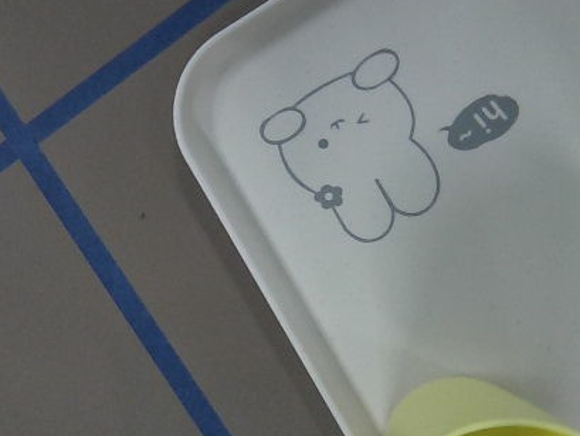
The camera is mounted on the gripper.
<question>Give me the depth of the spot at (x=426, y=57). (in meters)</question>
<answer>~0.256 m</answer>
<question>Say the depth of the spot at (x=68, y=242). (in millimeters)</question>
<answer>~268 mm</answer>
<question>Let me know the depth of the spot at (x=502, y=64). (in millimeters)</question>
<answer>~254 mm</answer>
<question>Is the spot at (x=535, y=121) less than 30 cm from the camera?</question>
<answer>yes</answer>
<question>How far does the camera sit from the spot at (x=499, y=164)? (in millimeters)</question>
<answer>~255 mm</answer>
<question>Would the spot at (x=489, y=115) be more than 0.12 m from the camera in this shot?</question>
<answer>yes</answer>
